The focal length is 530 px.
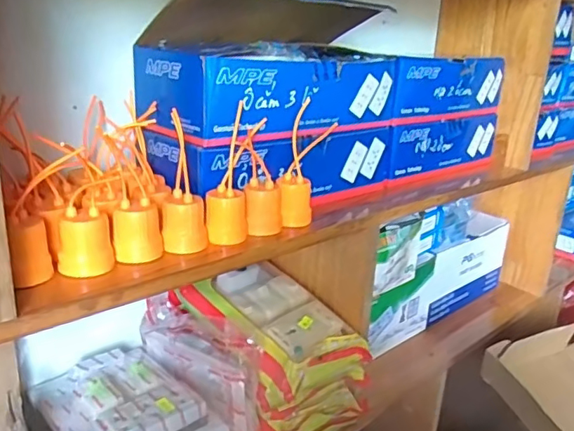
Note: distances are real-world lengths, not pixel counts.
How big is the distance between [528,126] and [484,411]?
22.94 inches

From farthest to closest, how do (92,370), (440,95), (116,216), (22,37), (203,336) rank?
(440,95)
(203,336)
(92,370)
(22,37)
(116,216)

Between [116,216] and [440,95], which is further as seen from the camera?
[440,95]

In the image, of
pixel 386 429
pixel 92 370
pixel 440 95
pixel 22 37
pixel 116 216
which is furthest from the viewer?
pixel 386 429

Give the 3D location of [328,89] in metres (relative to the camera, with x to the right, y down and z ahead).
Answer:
(0.046, -0.139, 0.586)

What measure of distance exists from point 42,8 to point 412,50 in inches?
27.21

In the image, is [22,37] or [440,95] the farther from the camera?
[440,95]

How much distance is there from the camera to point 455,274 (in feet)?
3.22

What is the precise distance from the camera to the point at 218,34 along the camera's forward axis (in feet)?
2.04

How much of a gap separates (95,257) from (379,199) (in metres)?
0.40

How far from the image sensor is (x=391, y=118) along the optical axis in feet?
2.29

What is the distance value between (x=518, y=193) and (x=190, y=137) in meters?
0.80

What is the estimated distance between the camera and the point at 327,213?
0.63m

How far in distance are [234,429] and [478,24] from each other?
0.75 metres

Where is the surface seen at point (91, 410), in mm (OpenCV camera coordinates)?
(-194, 193, 527)

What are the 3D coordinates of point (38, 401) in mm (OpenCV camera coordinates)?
(-270, 201, 576)

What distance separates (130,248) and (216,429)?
222 mm

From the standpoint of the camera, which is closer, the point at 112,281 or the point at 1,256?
the point at 1,256

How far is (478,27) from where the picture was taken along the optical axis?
0.90m

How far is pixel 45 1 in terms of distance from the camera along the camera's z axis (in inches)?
20.13

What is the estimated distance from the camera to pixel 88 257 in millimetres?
429

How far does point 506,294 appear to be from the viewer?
1.11 meters

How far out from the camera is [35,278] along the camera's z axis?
40.8 cm
